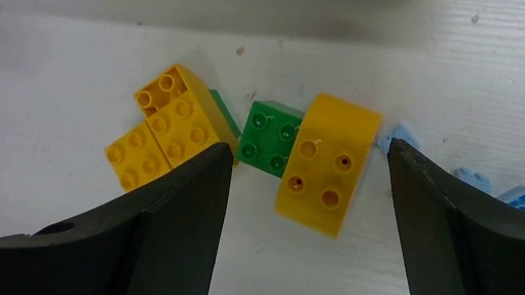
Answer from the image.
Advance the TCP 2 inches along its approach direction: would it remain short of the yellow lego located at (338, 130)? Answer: No
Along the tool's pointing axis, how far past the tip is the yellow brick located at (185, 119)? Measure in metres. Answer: 0.045
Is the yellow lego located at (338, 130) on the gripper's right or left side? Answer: right
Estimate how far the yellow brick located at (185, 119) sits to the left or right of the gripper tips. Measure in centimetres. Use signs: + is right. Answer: -6.6
